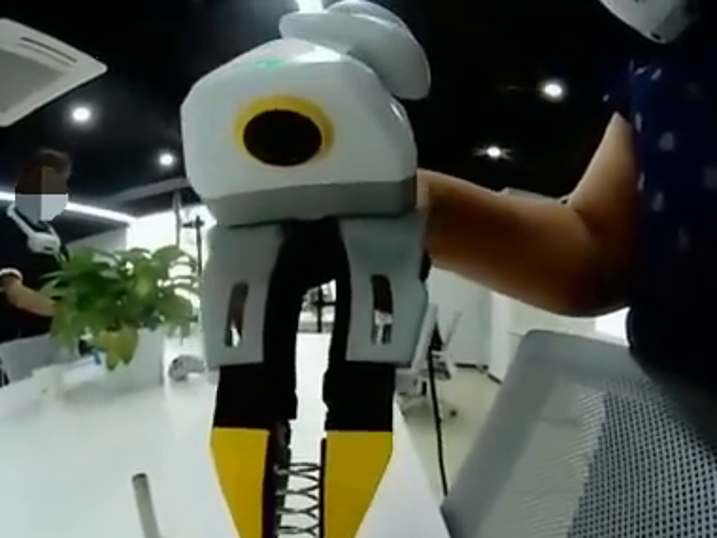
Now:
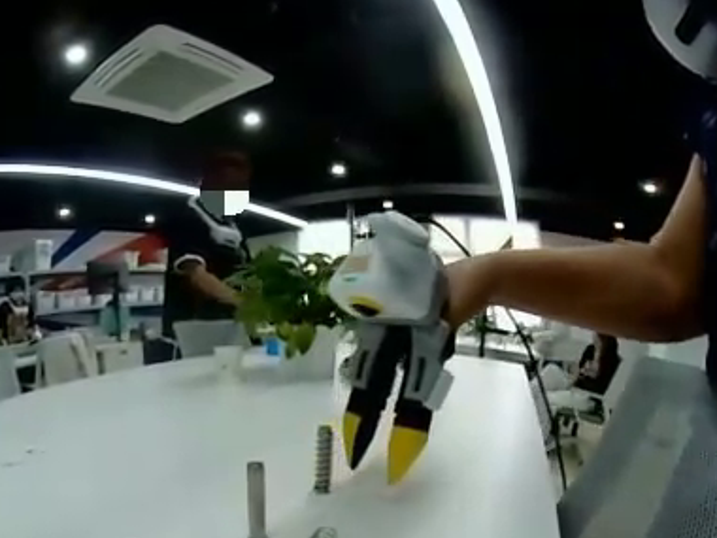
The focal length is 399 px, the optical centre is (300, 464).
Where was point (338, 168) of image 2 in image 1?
[166, 158]
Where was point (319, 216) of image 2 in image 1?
[146, 209]
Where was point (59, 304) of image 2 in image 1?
out of view
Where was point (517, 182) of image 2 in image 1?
hidden
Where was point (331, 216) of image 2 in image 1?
[158, 208]
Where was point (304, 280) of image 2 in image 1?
[120, 281]
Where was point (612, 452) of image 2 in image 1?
[499, 443]
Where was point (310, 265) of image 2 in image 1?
[127, 263]
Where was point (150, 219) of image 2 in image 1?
out of view
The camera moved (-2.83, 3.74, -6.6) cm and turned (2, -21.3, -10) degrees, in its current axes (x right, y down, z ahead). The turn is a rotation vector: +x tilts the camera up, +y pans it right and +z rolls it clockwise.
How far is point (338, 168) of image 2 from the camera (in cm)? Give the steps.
In image 1: (166, 158)
Lens distortion: too large to triangulate
Depth by eye ≈ 361.1 cm
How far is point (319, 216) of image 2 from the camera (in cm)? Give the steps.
In image 1: (146, 209)
Lens distortion: too large to triangulate
Depth by eye ≈ 490.1 cm
